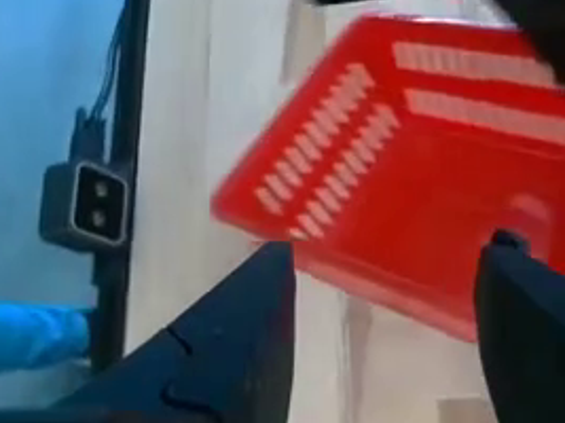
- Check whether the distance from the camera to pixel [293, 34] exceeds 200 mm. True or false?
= true
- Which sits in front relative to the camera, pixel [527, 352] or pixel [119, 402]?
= pixel [119, 402]
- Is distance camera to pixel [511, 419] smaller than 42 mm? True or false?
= false
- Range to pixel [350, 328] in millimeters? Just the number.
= 362
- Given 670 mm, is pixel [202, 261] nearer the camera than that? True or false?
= true
